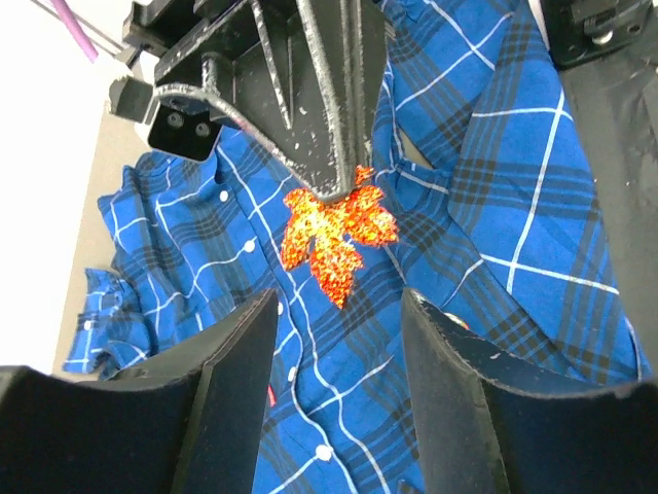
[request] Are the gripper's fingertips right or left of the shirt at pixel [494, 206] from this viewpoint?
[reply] left
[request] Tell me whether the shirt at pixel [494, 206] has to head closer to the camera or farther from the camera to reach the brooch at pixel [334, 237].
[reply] closer
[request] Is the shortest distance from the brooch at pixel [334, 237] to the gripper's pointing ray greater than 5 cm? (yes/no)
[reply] no
